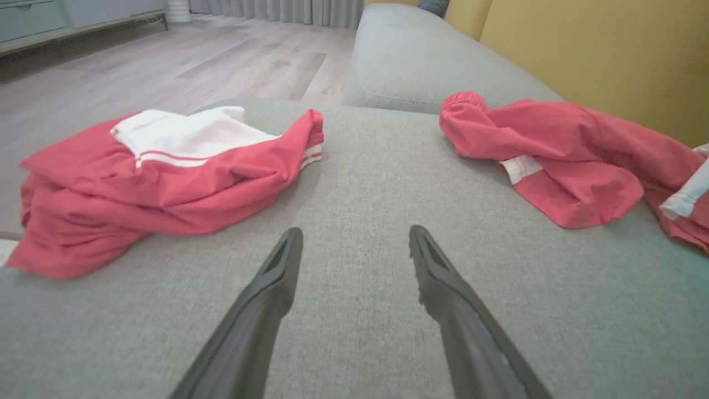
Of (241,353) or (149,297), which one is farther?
(149,297)

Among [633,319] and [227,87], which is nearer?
[633,319]

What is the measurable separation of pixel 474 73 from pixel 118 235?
742 mm

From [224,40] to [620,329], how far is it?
282.3 cm

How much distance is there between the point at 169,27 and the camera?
2.44m

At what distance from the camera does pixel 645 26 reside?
512mm

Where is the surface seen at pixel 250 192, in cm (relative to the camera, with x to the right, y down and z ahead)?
(-7.3, -1.3, 19.2)

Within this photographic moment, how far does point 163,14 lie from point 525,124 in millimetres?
3241

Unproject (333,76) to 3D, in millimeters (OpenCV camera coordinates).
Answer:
(-130, -863, 1729)

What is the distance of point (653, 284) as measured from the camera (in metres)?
0.19

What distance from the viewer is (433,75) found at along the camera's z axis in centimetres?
62.2

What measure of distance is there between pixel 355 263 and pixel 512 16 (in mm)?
1368

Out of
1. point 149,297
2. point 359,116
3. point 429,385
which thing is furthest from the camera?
point 359,116

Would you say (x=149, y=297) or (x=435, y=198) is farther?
(x=435, y=198)

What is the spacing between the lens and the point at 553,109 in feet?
0.78

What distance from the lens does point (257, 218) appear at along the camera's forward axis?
0.21m

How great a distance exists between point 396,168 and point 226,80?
62.90 inches

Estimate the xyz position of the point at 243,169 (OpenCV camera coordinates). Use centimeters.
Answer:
(-7.8, -3.0, 19.3)

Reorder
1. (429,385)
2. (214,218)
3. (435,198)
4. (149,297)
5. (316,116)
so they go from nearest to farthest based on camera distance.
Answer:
(429,385) < (149,297) < (214,218) < (435,198) < (316,116)

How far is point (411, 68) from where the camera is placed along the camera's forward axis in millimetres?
648

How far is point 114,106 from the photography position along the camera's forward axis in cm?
114.4

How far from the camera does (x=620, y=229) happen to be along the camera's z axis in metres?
0.23

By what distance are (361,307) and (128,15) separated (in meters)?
2.87
